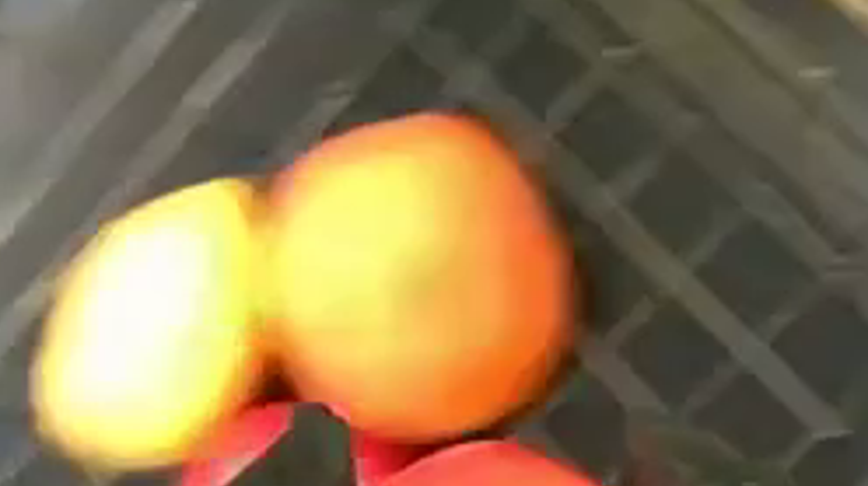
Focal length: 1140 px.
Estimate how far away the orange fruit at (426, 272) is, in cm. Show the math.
Physical span ≈ 6.9 cm
Edge pixels: (278, 347), (547, 213)
Apparent span = √((547 − 278)² + (347 − 213)²) = 301 px
Distance = focal length × physical span ÷ apparent span = 1140 × 6.9 ÷ 301 = 26.1 cm
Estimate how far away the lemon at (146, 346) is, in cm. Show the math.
Physical span ≈ 6.7 cm
Edge pixels: (143, 203), (150, 465)
Apparent span = √((150 − 143)² + (465 − 203)²) = 262 px
Distance = focal length × physical span ÷ apparent span = 1140 × 6.7 ÷ 262 = 29.2 cm
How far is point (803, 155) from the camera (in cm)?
28.1
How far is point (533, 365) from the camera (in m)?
0.257
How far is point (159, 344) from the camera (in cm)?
28.1
